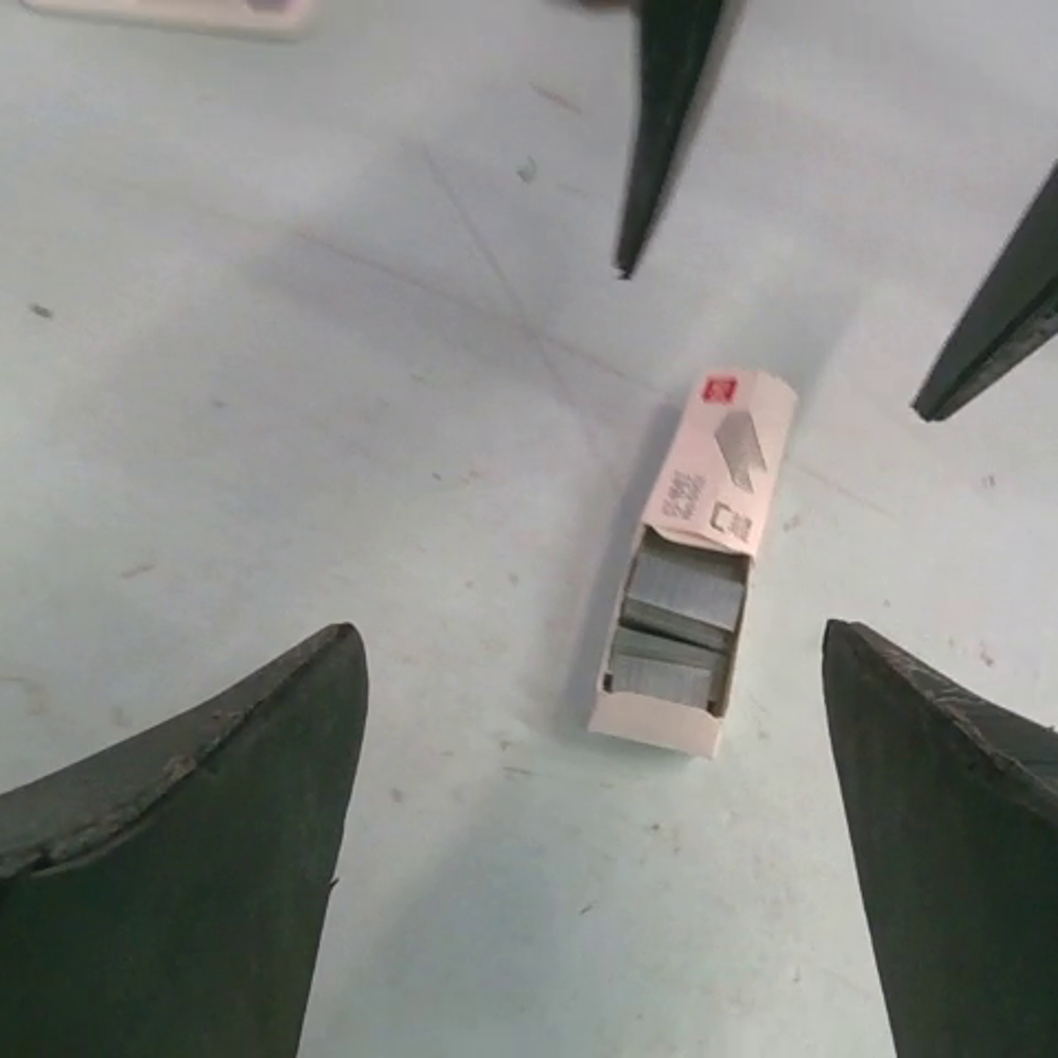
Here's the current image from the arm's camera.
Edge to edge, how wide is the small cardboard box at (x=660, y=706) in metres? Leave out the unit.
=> 0.029
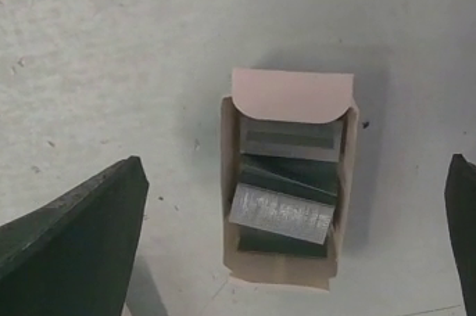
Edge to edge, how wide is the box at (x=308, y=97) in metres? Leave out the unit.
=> 0.035
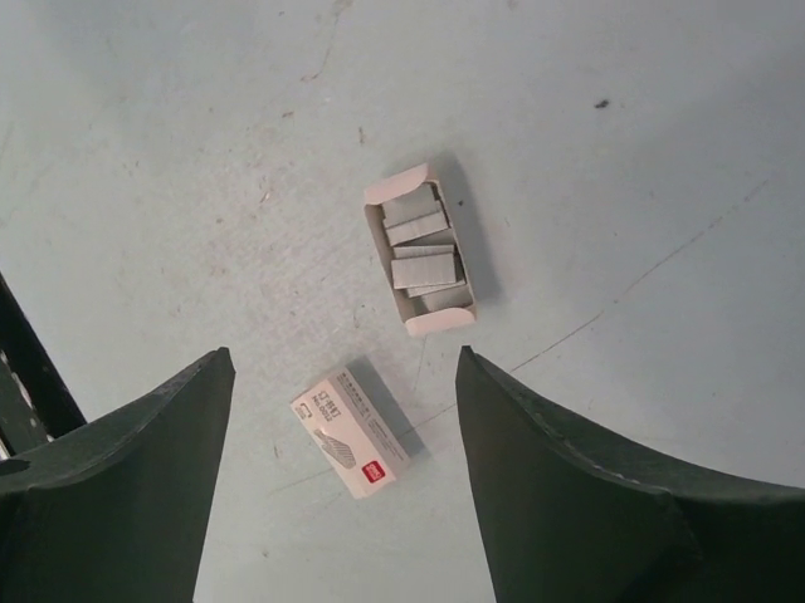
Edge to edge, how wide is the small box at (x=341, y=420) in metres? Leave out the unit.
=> 0.031
